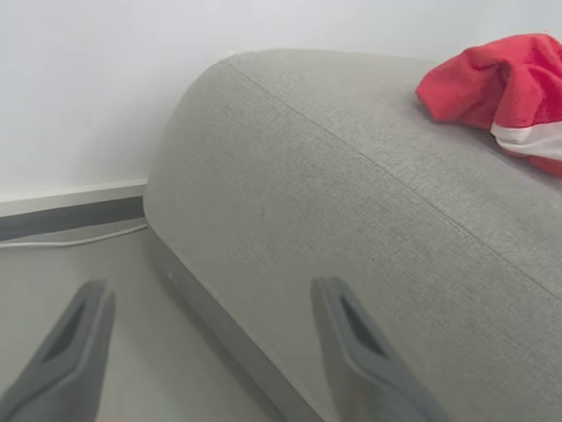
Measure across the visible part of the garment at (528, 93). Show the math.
Physical size ~ 10.3 cm
Endpoints: (503, 149), (554, 40)
Apparent size = sqrt((554 - 503)**2 + (149 - 40)**2) = 120 px
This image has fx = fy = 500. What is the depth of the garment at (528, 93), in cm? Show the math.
Depth = focal length * physical size / apparent size = 500 * 10.3 / 120 = 42.9 cm
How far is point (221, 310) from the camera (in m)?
0.55
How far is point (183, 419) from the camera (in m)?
0.56
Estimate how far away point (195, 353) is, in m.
0.64
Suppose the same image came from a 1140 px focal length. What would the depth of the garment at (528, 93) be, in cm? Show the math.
Depth = focal length * physical size / apparent size = 1140 * 10.3 / 120 = 97.8 cm
